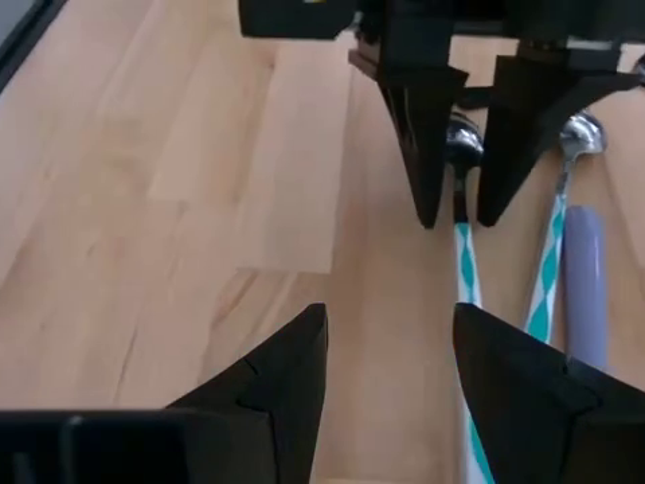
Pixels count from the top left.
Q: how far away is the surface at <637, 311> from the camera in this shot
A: Somewhere near 6.8 inches.
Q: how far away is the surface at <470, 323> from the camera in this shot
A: Somewhere near 3.6 inches.
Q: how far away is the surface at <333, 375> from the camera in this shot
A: Somewhere near 6.5 inches.
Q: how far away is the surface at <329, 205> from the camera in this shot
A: Somewhere near 8.2 inches.
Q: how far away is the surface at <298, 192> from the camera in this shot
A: Somewhere near 8.4 inches.
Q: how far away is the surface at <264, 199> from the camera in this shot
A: Somewhere near 8.3 inches.
